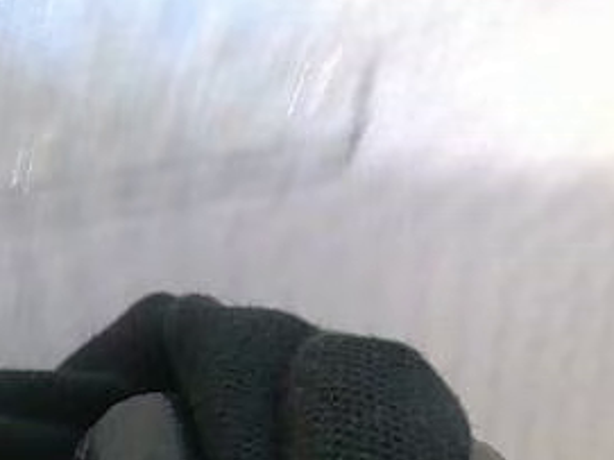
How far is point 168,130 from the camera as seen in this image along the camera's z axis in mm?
139

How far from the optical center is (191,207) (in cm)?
14.4

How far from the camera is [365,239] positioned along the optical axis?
15.9cm

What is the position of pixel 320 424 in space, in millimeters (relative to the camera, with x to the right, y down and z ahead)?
(1, 15, 71)

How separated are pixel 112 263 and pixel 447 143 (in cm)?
6.0

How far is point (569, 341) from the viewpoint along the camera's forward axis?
185 mm

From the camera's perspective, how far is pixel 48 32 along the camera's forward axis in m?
0.13

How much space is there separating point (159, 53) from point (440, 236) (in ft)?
0.20

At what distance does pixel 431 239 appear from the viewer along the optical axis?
165 mm

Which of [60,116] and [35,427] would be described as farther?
[60,116]

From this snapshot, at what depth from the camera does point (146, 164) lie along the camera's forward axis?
0.14 metres

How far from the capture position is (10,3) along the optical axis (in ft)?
0.41

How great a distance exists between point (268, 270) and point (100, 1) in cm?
5.0

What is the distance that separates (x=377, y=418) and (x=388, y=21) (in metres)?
0.09

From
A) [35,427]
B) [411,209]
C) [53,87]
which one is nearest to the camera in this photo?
[35,427]

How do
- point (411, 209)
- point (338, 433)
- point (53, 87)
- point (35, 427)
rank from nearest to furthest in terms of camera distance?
point (338, 433)
point (35, 427)
point (53, 87)
point (411, 209)

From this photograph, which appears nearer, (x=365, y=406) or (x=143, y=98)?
(x=365, y=406)

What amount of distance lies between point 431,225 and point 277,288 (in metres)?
0.03

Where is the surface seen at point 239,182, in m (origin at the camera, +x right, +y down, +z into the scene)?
(-0.011, -0.007, 0.146)

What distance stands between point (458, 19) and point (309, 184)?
3.5 centimetres

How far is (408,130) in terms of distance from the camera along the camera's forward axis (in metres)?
0.16

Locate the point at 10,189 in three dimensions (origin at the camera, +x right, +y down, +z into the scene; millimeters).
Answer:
(-44, -6, 132)

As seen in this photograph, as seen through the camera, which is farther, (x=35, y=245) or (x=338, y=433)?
(x=35, y=245)
